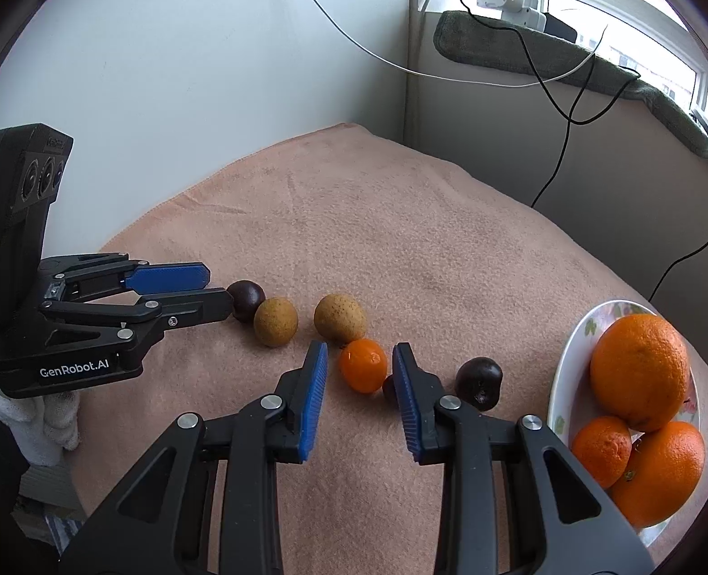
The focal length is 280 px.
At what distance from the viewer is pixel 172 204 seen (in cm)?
23.4

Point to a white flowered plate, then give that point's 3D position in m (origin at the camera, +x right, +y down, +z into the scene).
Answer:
[559,392], at (0.099, 0.052, 0.100)

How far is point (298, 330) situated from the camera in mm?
159

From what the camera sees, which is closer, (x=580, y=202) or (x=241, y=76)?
(x=241, y=76)

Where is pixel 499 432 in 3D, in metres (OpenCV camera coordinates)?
(0.044, 0.044, 0.067)

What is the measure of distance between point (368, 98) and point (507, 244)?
0.304 m

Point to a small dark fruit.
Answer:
(388, 388)

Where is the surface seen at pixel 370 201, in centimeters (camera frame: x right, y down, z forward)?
(1.4, -7.3, 22.9)

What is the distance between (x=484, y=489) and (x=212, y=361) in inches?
5.89

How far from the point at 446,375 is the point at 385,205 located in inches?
5.78

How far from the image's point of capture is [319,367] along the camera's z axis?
99 mm

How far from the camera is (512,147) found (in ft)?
1.004

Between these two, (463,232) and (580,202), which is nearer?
(463,232)

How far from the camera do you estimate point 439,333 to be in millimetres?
155

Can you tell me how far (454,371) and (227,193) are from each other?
0.253 metres

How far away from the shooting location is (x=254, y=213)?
227 millimetres

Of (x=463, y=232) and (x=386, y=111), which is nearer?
(x=463, y=232)

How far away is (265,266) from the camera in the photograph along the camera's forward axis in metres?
0.187

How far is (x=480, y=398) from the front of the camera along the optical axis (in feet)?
0.376
